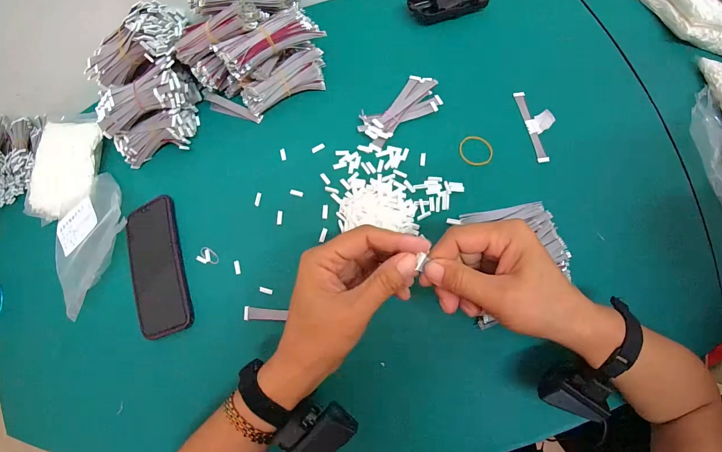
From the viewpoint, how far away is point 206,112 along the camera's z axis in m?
0.412

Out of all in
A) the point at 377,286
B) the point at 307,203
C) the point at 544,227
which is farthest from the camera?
the point at 307,203

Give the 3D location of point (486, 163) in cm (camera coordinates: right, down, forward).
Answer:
(12.8, -6.4, 33.9)

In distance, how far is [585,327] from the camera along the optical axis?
7.69 inches

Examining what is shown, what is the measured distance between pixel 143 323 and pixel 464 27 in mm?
529

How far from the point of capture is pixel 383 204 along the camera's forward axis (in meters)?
0.334

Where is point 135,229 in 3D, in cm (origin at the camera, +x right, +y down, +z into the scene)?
(-27.9, 0.2, 37.1)

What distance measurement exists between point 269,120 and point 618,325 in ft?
1.321

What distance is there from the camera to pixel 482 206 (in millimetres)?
329

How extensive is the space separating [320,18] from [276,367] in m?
0.446

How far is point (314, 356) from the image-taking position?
8.71 inches

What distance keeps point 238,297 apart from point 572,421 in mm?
355

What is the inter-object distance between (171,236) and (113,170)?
18.4 centimetres

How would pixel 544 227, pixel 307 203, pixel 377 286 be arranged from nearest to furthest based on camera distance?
pixel 377 286 → pixel 544 227 → pixel 307 203

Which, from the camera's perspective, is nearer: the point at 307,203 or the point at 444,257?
the point at 444,257

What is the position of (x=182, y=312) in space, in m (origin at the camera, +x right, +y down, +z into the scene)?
(-0.190, 0.091, 0.333)

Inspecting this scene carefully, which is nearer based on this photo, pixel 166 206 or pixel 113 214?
pixel 113 214

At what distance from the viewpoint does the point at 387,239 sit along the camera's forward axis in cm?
23.4

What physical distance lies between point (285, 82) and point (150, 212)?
22.4 cm

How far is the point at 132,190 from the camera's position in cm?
39.4

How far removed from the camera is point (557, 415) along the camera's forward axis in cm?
25.2

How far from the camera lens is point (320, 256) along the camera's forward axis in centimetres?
23.5

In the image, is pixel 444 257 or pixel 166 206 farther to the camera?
pixel 166 206
